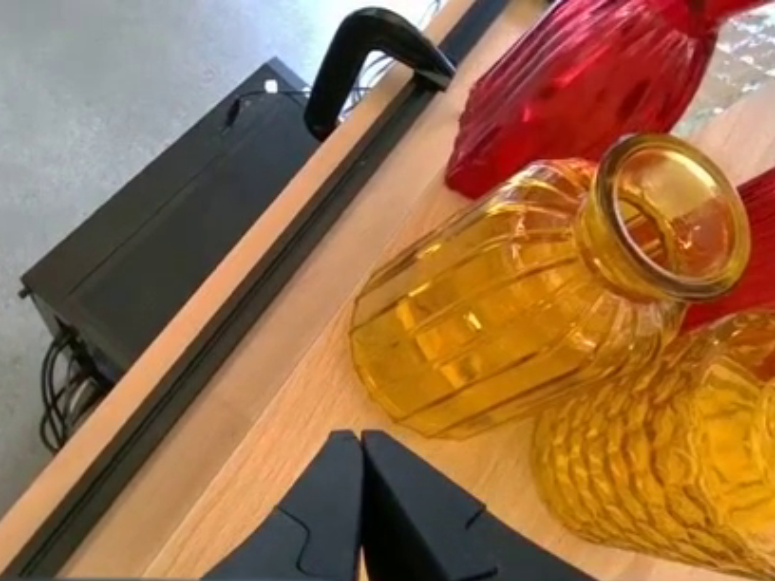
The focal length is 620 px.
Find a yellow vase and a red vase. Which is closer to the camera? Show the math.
Yellow vase: at (527, 304), depth ≈ 14.0 cm
Red vase: at (593, 82), depth ≈ 18.8 cm
Compare the depths: 14.0 < 18.8
Closer to the camera: yellow vase
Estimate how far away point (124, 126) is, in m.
1.26
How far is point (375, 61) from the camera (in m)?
0.44
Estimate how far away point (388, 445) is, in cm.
9.9
